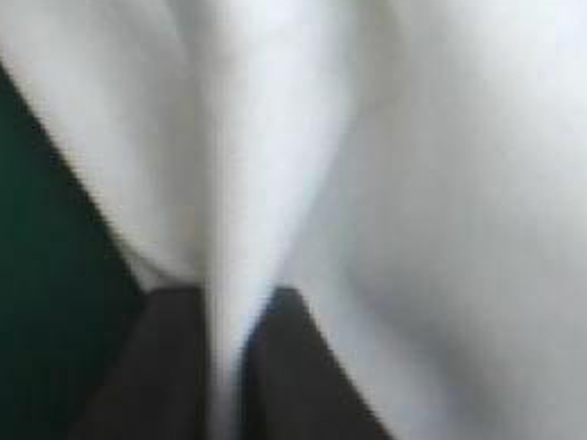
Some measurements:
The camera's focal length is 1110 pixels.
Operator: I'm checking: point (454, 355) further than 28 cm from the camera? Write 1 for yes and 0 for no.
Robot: 0
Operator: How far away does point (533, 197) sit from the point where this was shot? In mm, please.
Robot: 115
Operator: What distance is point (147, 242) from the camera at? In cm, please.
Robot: 11.9
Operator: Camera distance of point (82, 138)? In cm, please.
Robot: 11.7
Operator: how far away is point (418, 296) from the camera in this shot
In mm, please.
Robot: 119
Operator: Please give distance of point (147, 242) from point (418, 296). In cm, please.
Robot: 2.9
